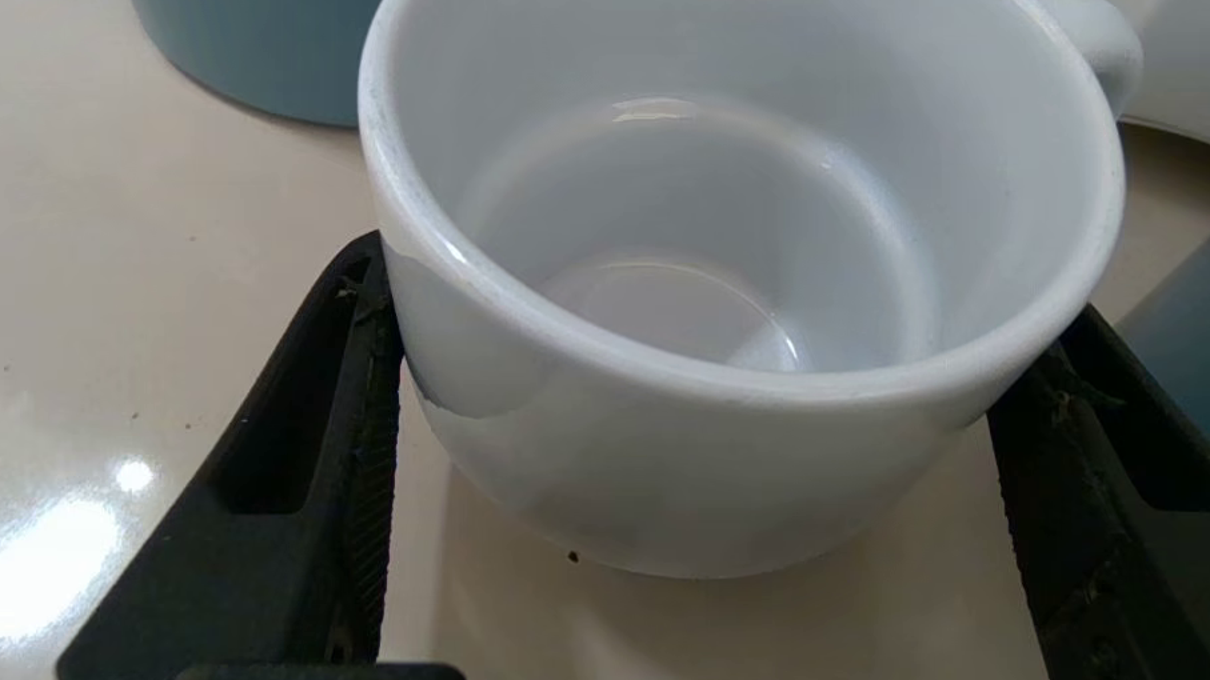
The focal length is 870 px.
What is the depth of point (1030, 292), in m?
0.08
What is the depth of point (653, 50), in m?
0.12
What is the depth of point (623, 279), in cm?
14.0
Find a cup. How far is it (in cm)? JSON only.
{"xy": [739, 216], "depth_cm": 13.5}
